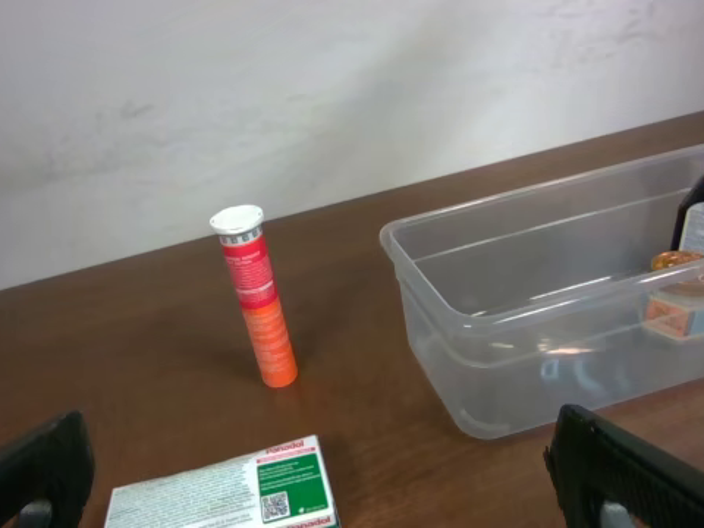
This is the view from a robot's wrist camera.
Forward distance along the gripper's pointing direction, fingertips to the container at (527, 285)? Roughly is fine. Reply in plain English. Looking down the gripper's axis, the fingertips are behind the container at (527, 285) by 27 cm.
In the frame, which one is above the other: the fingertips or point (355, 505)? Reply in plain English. The fingertips appear above point (355, 505) in the frame.
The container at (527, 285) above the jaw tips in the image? Yes.
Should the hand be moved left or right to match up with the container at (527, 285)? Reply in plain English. In this image, the container at (527, 285) sits on the gripper's right.
